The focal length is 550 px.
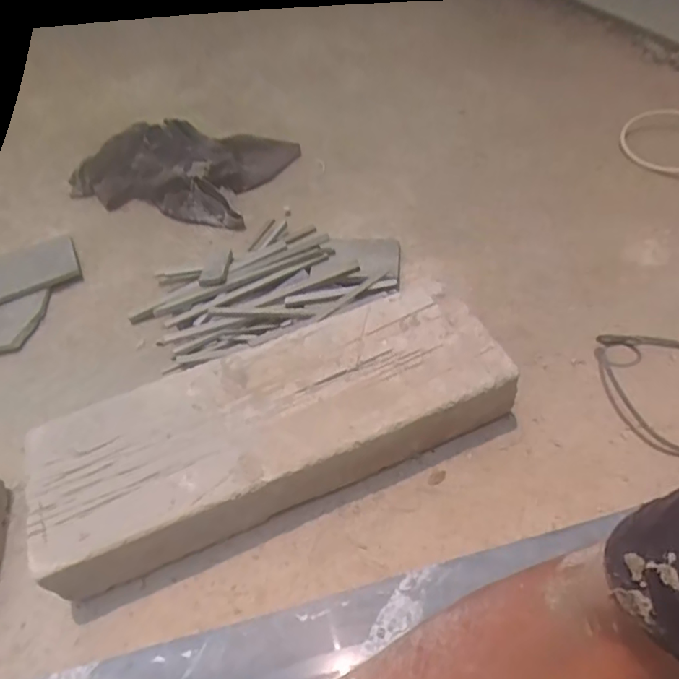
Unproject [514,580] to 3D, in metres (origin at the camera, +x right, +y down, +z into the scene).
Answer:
(0.104, 0.143, 0.327)

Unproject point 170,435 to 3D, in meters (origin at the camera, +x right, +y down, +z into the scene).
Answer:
(-0.203, 0.114, 0.657)

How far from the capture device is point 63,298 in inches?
39.49

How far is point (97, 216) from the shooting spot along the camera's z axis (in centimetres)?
117.5

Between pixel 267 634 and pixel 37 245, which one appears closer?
pixel 267 634

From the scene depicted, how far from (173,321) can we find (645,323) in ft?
2.409

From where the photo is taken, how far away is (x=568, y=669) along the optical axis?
0.989ft

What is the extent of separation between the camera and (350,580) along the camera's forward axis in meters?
0.638

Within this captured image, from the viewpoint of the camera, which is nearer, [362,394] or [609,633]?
[609,633]

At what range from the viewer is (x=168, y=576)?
0.663 meters

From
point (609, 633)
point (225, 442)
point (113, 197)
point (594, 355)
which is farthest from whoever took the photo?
point (113, 197)

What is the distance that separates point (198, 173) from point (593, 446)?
0.894 metres

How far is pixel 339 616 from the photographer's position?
513mm

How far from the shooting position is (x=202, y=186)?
110.7cm

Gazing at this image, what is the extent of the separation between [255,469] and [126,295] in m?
0.517

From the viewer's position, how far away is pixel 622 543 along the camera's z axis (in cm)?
28.5

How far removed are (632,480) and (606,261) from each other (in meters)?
0.422

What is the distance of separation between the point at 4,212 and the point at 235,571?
103.3cm

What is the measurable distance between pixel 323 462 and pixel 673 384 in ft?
1.667

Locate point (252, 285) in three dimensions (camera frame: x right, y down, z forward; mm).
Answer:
(-154, -95, 973)

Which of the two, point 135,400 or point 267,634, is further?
point 135,400

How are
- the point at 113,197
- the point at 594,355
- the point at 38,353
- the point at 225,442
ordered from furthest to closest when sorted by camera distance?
1. the point at 113,197
2. the point at 38,353
3. the point at 594,355
4. the point at 225,442

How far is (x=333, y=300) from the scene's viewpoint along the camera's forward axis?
34.57 inches
